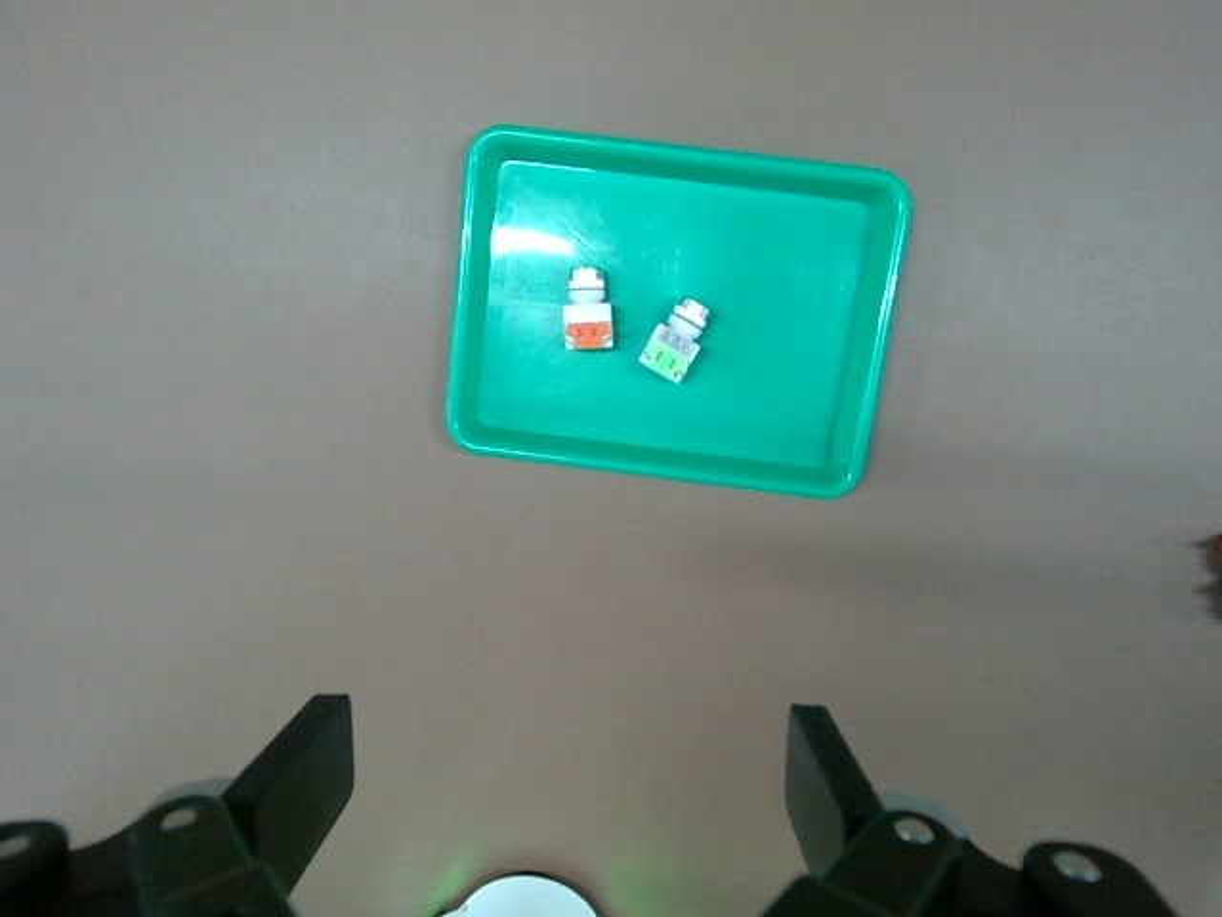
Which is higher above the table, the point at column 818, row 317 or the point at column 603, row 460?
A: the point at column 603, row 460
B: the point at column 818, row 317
A
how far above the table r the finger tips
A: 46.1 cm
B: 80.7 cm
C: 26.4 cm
A
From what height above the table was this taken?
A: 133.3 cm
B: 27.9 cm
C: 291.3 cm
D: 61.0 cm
D
